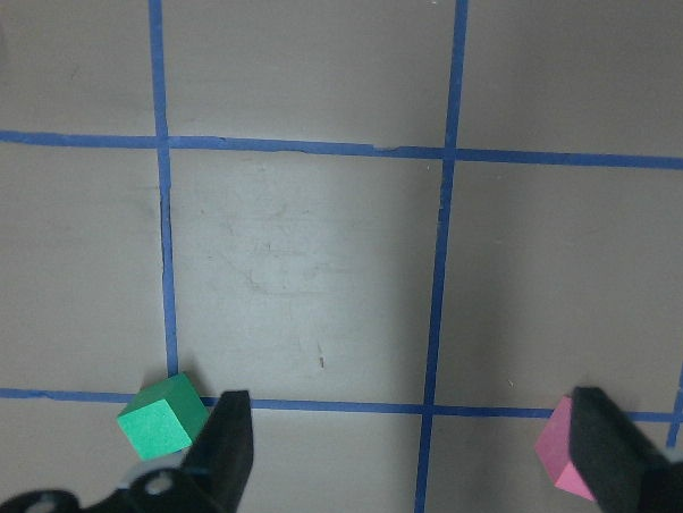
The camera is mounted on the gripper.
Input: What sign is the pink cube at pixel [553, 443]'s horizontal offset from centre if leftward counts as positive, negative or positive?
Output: negative
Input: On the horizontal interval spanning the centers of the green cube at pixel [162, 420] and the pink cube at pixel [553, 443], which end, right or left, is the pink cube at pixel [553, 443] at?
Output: right
